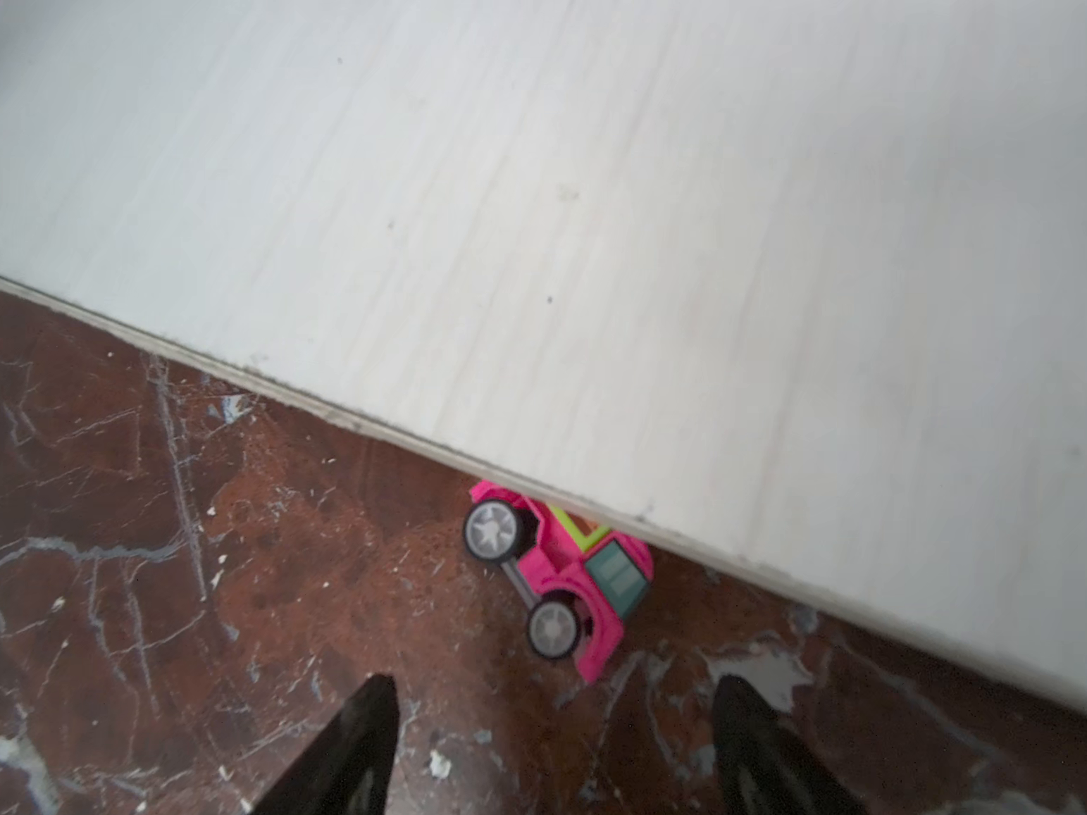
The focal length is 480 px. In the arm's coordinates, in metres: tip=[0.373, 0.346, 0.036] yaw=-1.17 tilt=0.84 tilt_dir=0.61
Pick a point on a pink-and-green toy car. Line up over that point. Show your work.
Pink-and-green toy car: at (582, 570)
Going straight down, the gripper lands at: (565, 681)
Error right in the image ~ 0.008 m
Error up in the image ~ 0.022 m
Image right, in the arm's axes = (cos(yaw), sin(yaw)) = (cos(-1.17), sin(-1.17)) = (0.390, -0.921)
Image up, in the arm's axes = (-sin(yaw), cos(yaw)) = (0.921, 0.390)
Move = error right * image right + error up * image up = 0.008 * (0.390, -0.921) + 0.022 * (0.921, 0.390) = (0.023, 0.001) m
Target = tip + move = (0.373, 0.346) + (0.023, 0.001) = (0.396, 0.347) m
Distance to move = sqrt(0.023**2 + 0.001**2) = 0.023 m
Lined up before moving (within 0.02 m)? 0.023 >= 0.02, so no
